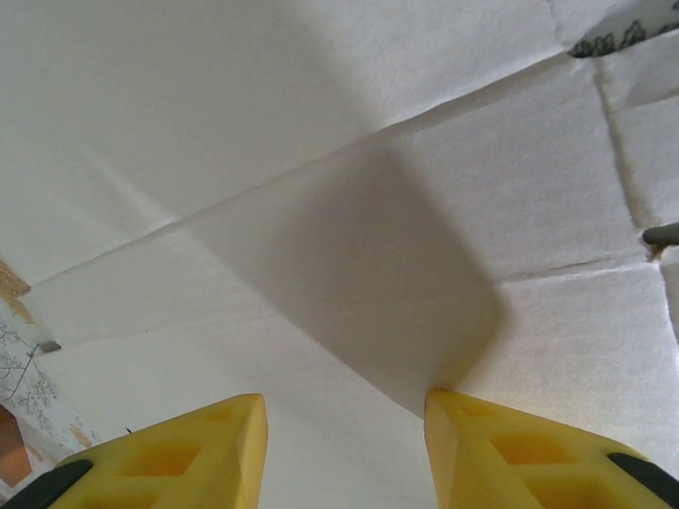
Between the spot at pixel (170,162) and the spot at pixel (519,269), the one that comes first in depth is the spot at pixel (519,269).
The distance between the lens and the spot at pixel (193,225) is 0.10 m.
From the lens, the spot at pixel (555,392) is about 0.08 m away.
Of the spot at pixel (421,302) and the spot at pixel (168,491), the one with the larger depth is the spot at pixel (421,302).
